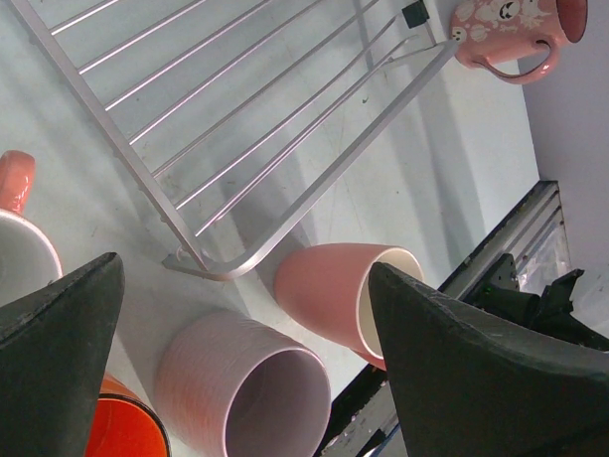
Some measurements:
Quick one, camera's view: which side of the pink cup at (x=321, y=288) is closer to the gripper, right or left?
left
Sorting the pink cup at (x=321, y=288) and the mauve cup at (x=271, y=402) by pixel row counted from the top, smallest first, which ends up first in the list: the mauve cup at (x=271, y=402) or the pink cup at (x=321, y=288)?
the pink cup
